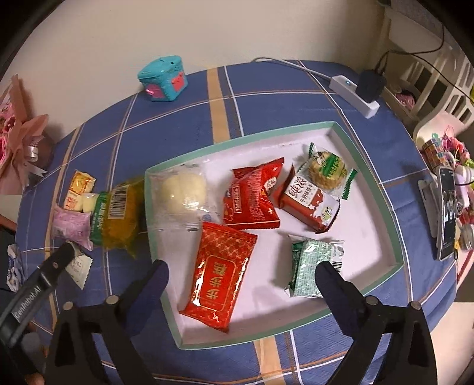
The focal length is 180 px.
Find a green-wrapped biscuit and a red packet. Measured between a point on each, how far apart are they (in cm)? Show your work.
Green-wrapped biscuit: pixel (308, 253), depth ≈ 17.3 cm
Red packet: pixel (224, 251), depth ≈ 18.9 cm
Difference across the image ≈ 8.6 cm
Depth difference = 18.9 − 17.3 = 1.6 cm
Distance = √(difference across the image² + depth difference²) = √(8.6² + 1.6²) = 8.7 cm
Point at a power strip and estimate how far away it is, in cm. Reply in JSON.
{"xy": [339, 83], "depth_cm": 27.5}
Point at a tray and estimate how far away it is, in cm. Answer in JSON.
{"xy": [264, 311], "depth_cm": 18.2}
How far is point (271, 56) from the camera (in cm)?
34.7
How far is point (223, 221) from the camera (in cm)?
21.3
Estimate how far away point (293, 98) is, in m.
0.291
